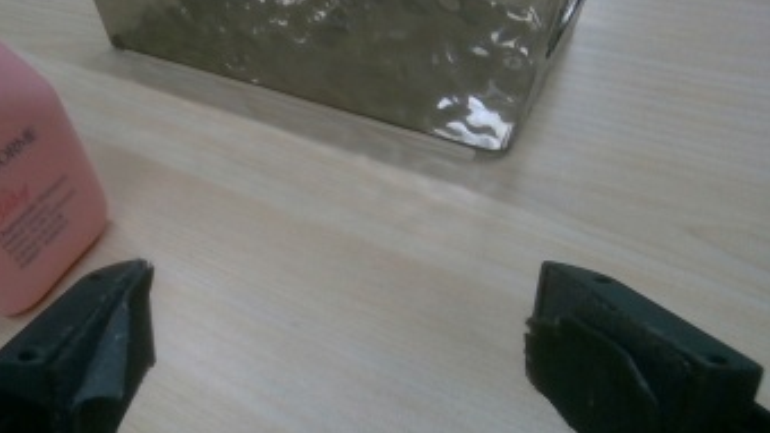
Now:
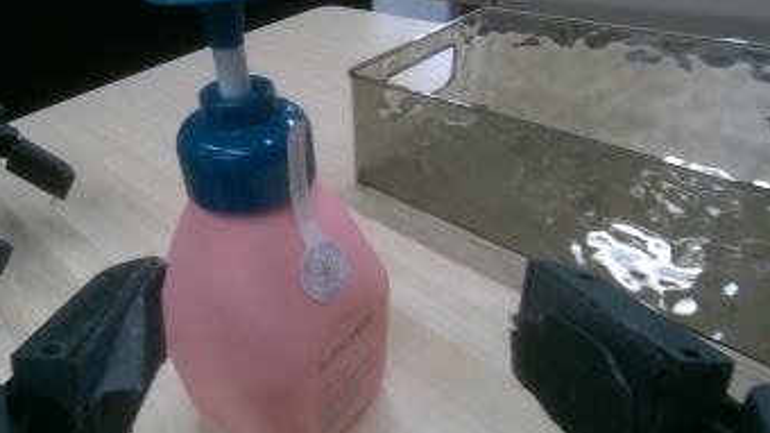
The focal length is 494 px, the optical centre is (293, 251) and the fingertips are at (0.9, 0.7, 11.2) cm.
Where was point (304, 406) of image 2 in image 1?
out of view
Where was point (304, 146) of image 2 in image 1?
out of view
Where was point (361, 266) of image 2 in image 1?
out of view
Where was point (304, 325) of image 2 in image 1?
out of view
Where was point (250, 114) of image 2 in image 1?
out of view
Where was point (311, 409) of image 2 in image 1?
out of view
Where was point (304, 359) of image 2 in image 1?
out of view
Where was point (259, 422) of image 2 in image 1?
out of view
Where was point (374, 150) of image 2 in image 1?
[119, 9]
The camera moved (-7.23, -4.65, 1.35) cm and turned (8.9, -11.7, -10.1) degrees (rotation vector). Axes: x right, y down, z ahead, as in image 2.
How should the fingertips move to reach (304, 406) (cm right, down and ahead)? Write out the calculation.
Match in image 1: out of view, so can't triangulate
Estimated depth ≈ 15.9 cm
Right of the camera = (x − centre x) × depth ÷ focal length = (304 − 293) × 15.9 ÷ 494 = 0.4 cm
Down from the camera = (y − centre y) × depth ÷ focal length = (406 − 251) × 15.9 ÷ 494 = 5.0 cm
Offset = (right, down, depth) − fingertips = (0.4, 5.0, 15.9) − (0.9, 0.7, 11.2) = (-0.5, 4.3, 4.7) cm
Between the fingers? no
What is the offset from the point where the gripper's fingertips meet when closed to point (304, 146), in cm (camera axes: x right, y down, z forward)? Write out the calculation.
Match in image 1: out of view, so can't triangulate
Estimated depth ≈ 13.0 cm
Right of the camera = (x − centre x) × depth ÷ focal length = (304 − 293) × 13.0 ÷ 494 = 0.3 cm
Down from the camera = (y − centre y) × depth ÷ focal length = (146 − 251) × 13.0 ÷ 494 = -2.8 cm
Offset = (right, down, depth) − fingertips = (0.3, -2.8, 13.0) − (0.9, 0.7, 11.2) = (-0.6, -3.5, 1.8) cm
Between the fingers? no
